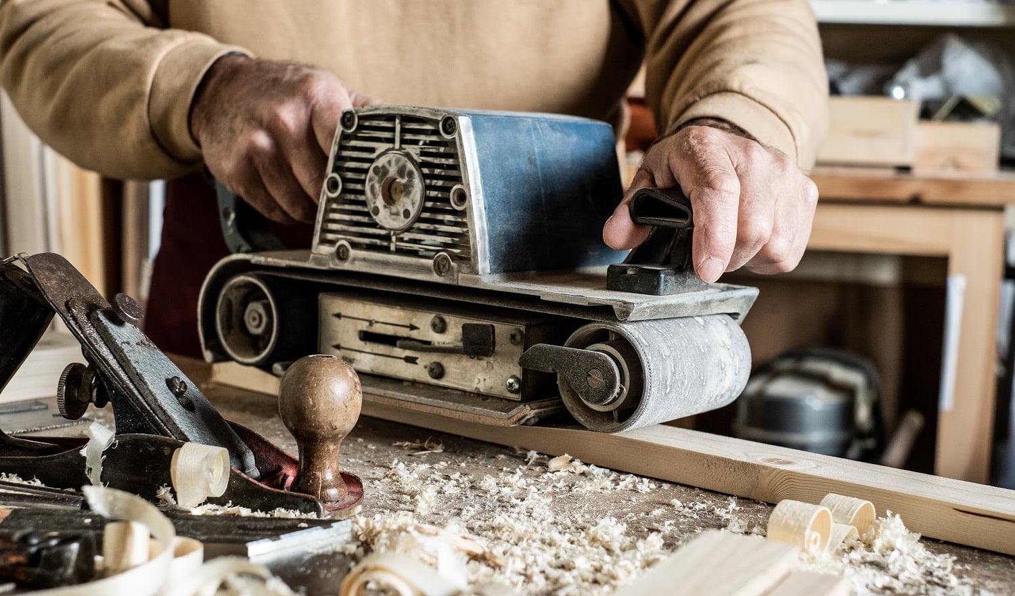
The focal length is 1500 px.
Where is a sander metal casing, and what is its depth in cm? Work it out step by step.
Location: (483, 276)
Endpoints: (227, 239), (739, 317)
Apparent size = sqrt((739 - 227)**2 + (317 - 239)**2) = 518 px
Real size ~ 32.0 cm
Distance from the camera = focal length * real size / apparent size = 1500 * 32.0 / 518 = 92.7 cm
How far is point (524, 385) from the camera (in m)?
0.905
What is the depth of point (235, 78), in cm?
103.4
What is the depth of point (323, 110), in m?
0.993
